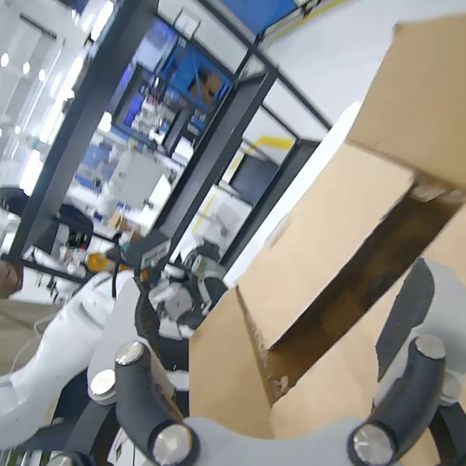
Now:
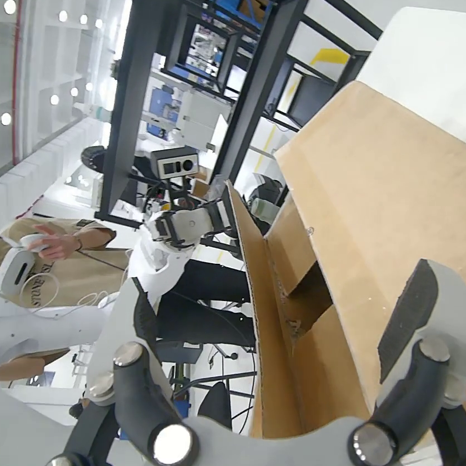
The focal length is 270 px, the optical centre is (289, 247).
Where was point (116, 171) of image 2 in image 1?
[40, 212]
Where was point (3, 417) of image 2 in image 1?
out of view
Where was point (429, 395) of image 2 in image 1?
on the gripper
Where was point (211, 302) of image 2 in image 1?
hidden
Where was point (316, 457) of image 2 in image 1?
on the gripper
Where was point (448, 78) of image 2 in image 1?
hidden
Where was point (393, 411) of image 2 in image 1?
on the gripper
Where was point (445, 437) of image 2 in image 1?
on the gripper
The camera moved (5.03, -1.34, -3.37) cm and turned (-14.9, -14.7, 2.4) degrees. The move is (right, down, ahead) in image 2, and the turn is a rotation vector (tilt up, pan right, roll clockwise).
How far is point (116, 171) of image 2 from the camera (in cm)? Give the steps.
In image 1: (40, 212)
Lens distortion: too large to triangulate
Depth by eye ≈ 74.1 cm
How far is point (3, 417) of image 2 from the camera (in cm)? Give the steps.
In image 1: out of view, so can't triangulate
Depth by eye ≈ 32.8 cm
